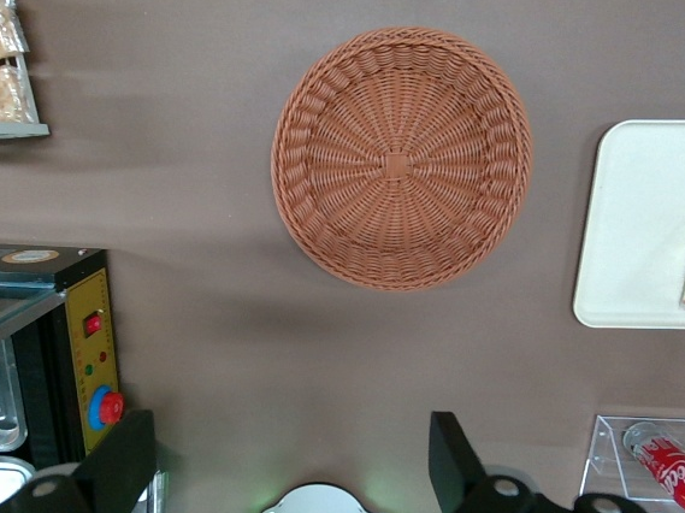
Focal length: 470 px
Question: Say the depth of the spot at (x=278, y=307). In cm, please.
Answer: That's 64.1 cm.

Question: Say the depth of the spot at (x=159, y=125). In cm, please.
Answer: That's 58.0 cm.

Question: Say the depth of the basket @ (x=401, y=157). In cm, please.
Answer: That's 57.0 cm.

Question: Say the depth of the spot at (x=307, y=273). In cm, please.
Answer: That's 62.7 cm.

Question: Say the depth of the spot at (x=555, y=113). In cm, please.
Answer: That's 56.8 cm.

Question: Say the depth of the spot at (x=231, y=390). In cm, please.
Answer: That's 67.7 cm.

